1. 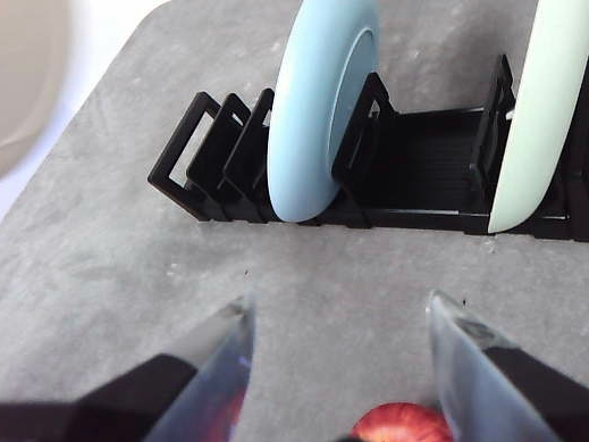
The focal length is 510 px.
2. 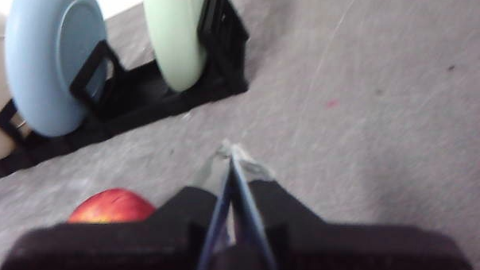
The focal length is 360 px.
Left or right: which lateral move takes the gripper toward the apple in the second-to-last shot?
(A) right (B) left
(A) right
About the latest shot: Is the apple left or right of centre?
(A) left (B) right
(A) left
